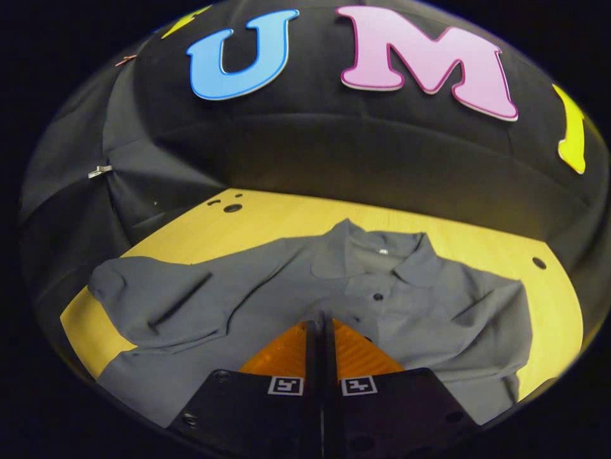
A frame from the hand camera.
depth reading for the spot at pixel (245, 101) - 0.376 meters.
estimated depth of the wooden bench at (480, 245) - 0.348 meters.
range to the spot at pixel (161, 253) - 0.372 meters.
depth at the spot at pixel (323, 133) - 0.401 meters.
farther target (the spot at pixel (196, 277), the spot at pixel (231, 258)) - The spot at pixel (231, 258).
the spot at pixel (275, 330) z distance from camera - 0.218 meters.
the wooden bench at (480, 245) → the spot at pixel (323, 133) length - 0.467 meters.
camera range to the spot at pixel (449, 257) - 0.329 meters.
